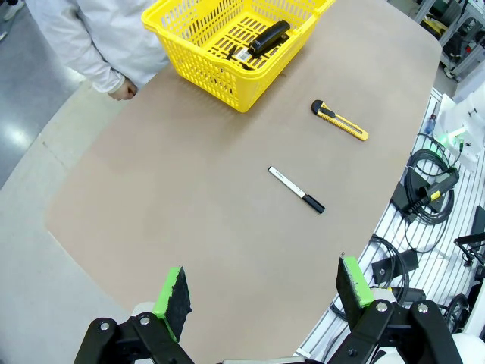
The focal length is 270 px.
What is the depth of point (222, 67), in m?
0.394
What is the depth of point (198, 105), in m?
0.571
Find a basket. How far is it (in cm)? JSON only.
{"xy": [198, 32], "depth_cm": 54.8}
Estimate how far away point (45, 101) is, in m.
1.522
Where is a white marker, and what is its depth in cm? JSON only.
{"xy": [319, 208], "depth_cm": 51.9}
